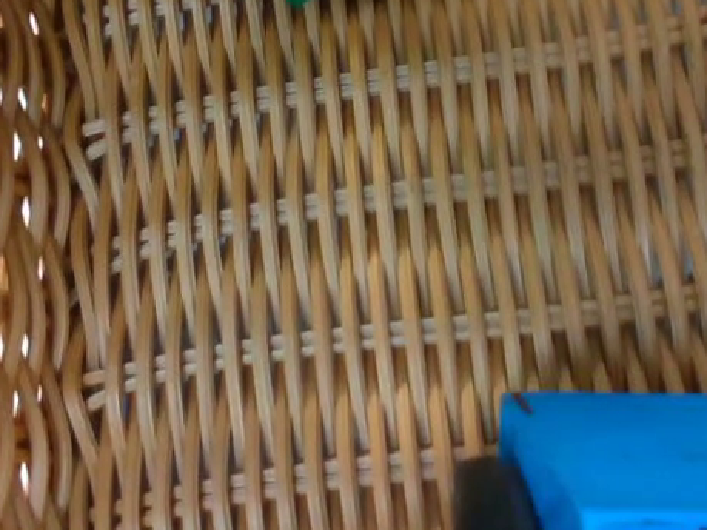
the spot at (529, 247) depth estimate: 16.2 cm
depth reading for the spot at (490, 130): 16.7 cm
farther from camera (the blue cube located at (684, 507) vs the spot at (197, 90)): the spot at (197, 90)
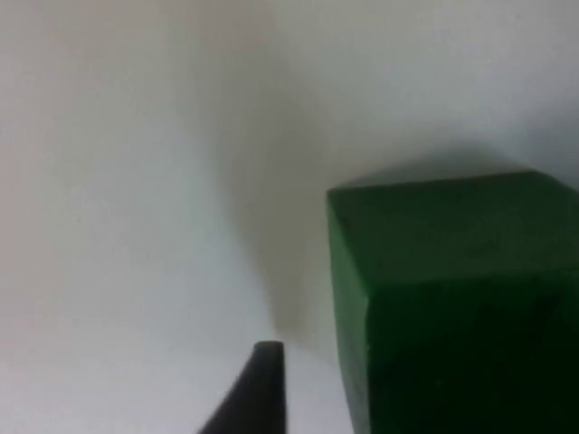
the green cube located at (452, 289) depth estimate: 8.1 cm
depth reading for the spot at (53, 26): 11.3 cm
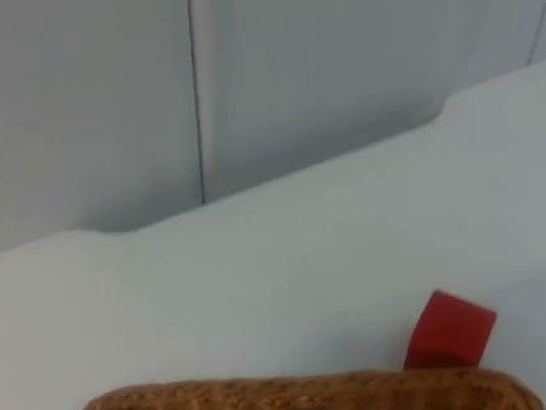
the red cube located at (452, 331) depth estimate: 54.2 cm
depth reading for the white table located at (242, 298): 62.2 cm
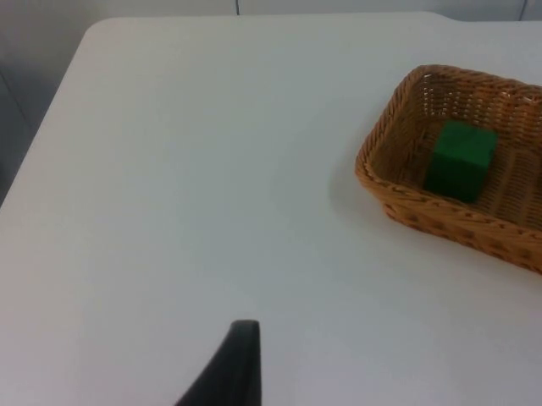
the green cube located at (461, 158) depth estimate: 45.8 cm
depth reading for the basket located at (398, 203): 43.6 cm
